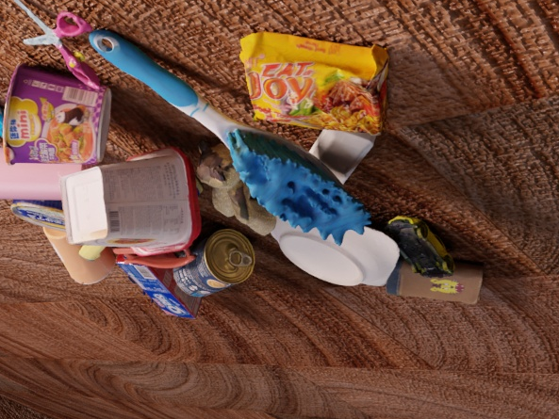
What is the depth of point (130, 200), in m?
0.891
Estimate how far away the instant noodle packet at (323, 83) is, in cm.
77.1
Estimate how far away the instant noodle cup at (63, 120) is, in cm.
91.2
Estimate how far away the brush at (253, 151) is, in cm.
83.5
